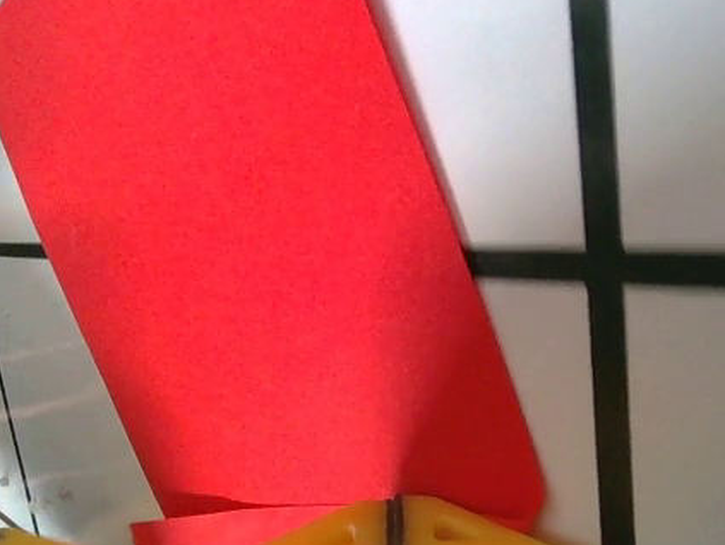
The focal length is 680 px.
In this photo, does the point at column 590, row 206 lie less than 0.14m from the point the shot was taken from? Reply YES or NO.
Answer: YES.
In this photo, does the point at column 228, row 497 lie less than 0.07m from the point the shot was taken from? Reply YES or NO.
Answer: NO.
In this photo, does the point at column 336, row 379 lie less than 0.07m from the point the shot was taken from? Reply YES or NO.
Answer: NO.
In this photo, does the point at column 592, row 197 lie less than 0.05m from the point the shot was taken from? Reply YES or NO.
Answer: NO.
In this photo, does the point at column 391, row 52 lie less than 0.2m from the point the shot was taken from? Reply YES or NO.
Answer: YES.
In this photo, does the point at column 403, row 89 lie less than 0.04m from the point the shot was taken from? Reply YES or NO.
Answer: NO.
